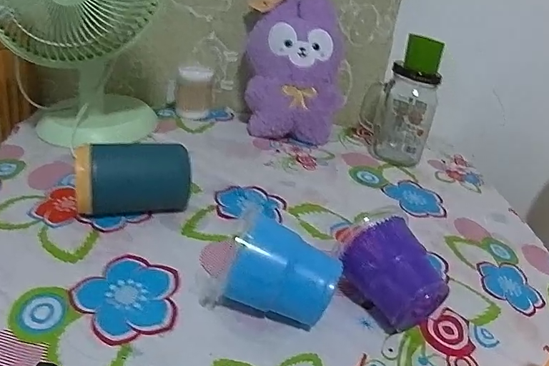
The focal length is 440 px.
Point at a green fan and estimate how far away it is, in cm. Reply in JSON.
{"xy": [78, 7], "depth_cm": 39.0}
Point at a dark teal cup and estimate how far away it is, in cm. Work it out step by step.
Location: (136, 179)
Edge pixels: (132, 143), (134, 214)
Apparent size = √((134 - 132)² + (214 - 143)²) = 71 px
Physical size ≈ 6.8 cm
Depth = focal length · physical size / apparent size = 440 · 6.8 / 71 = 42.1 cm
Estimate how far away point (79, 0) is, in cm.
38.3
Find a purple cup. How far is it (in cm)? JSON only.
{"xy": [393, 271], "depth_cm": 31.3}
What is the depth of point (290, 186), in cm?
50.6
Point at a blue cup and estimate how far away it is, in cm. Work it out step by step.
Location: (279, 275)
Edge pixels: (233, 250), (336, 286)
Apparent size = √((336 - 233)² + (286 - 250)²) = 109 px
Physical size ≈ 7.5 cm
Depth = focal length · physical size / apparent size = 440 · 7.5 / 109 = 30.3 cm
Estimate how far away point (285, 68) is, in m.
0.57
